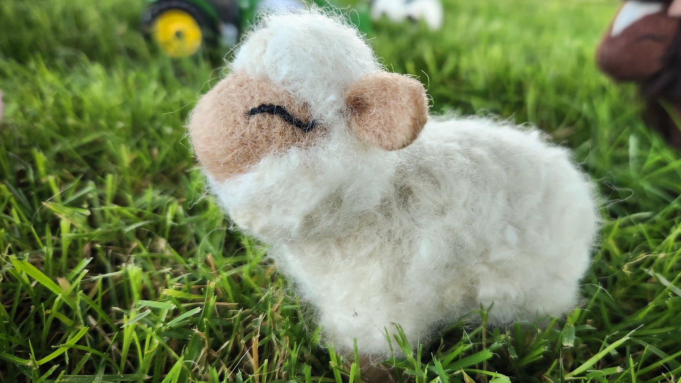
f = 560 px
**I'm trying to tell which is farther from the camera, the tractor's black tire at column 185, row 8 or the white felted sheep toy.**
tractor's black tire

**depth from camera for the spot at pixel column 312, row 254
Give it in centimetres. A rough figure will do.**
12

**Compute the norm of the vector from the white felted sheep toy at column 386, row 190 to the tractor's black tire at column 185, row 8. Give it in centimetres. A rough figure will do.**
22

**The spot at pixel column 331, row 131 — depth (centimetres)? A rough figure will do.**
11

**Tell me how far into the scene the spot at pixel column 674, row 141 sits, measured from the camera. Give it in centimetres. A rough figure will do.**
22

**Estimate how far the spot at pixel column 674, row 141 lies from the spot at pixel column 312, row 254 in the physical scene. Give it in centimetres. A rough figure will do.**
16

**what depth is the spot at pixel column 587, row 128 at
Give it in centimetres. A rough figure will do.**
23

